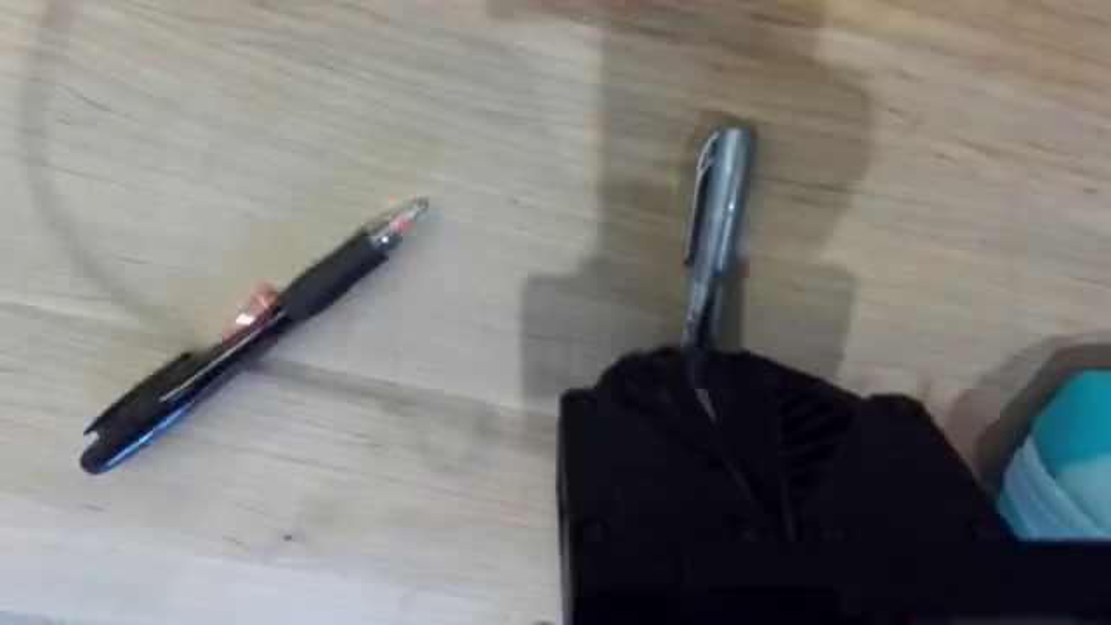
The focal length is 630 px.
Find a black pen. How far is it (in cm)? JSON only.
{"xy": [243, 330], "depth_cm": 19.0}
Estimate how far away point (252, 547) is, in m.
0.235
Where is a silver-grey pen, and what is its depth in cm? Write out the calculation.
Position in the image: (716, 207)
Edges: (688, 232), (739, 240)
Span in the image = √((739 − 688)² + (240 − 232)²) = 52 px
Real span ≈ 1.5 cm
Depth = focal length × real span ÷ span in the image = 630 × 1.5 ÷ 52 = 18.2 cm
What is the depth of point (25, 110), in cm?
16.9
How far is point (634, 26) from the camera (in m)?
0.166
